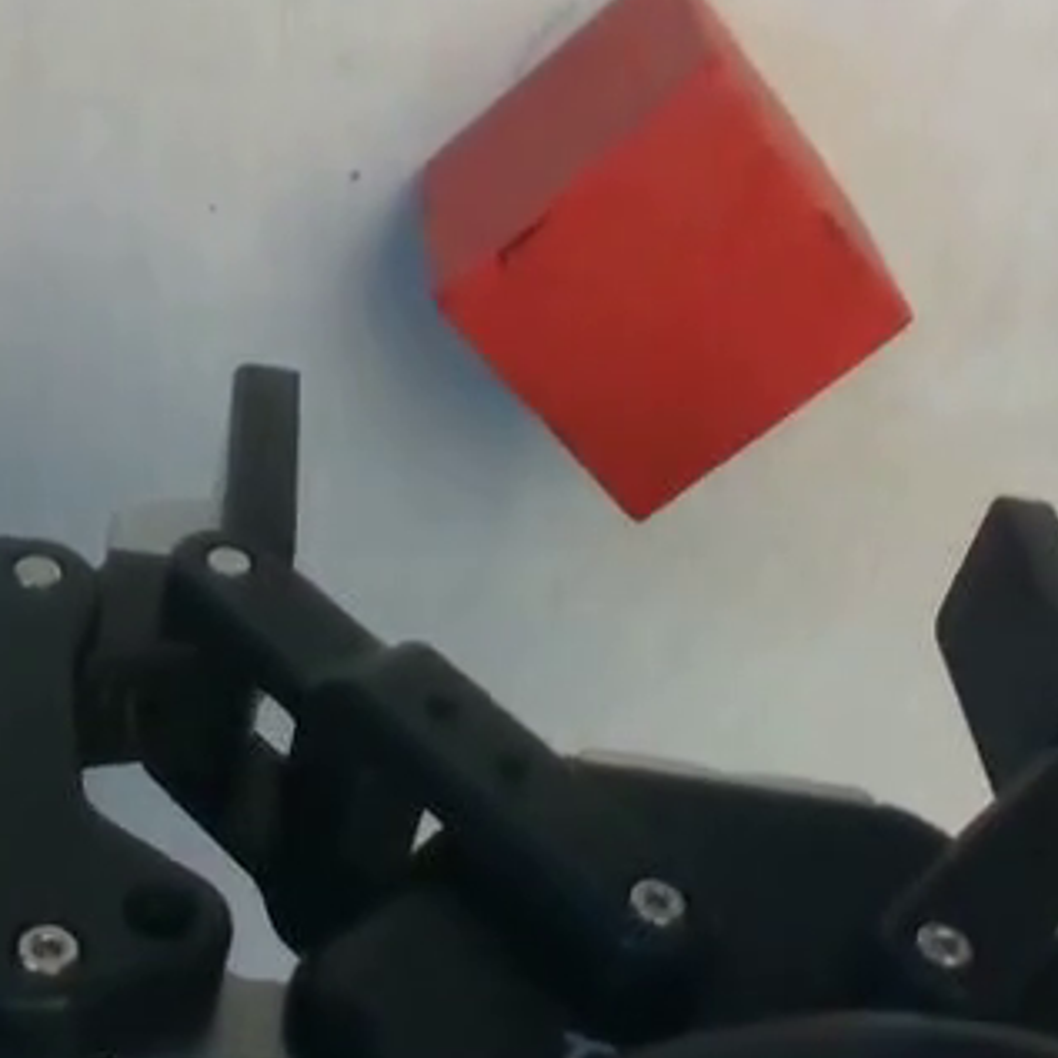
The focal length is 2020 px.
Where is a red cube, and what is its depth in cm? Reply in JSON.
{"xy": [655, 258], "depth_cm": 28.0}
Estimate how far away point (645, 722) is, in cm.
38.8
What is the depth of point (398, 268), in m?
0.33
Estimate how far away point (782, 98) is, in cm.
31.7
